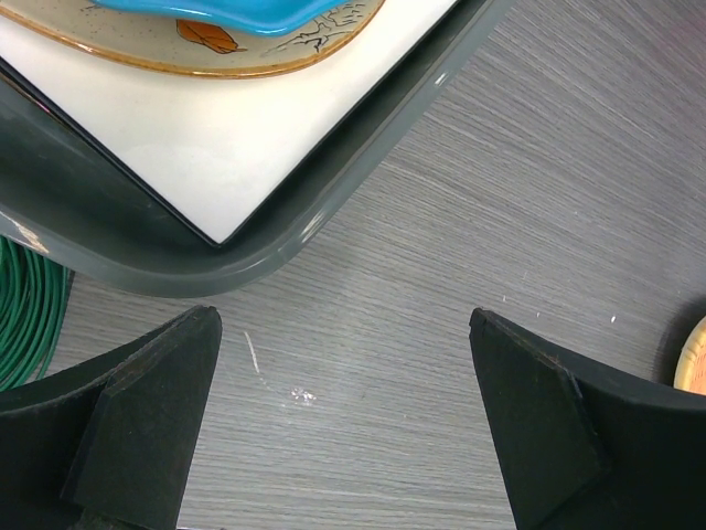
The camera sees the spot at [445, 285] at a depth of 27.1 centimetres.
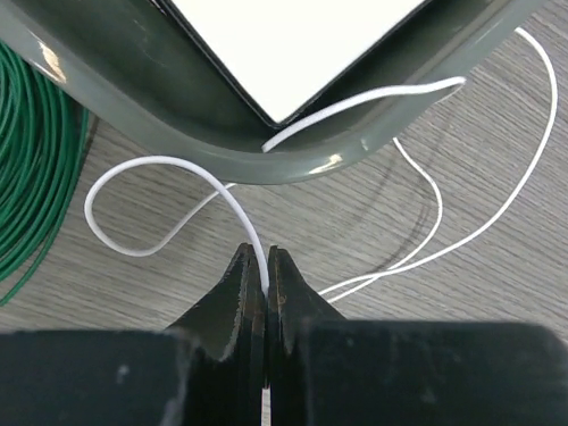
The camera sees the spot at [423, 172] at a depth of 20.7 centimetres.
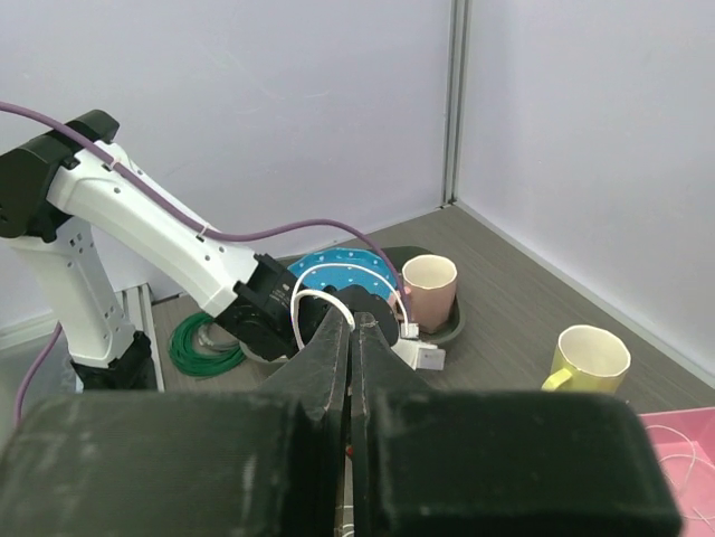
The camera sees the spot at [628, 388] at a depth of 61.6 centimetres.
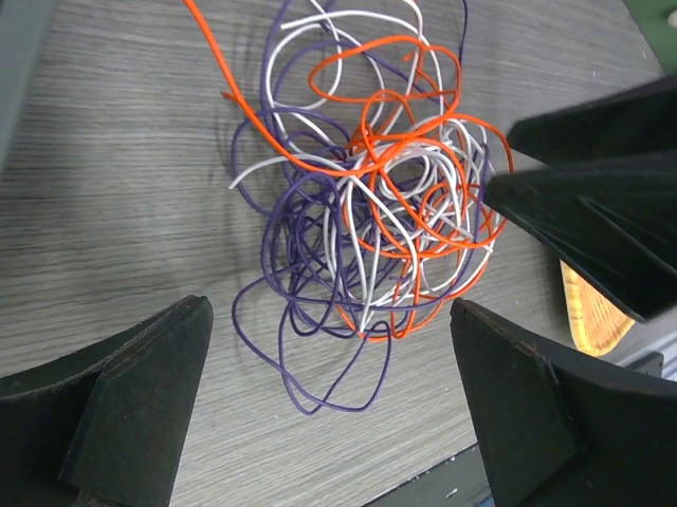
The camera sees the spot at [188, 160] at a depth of 17.3 centimetres.
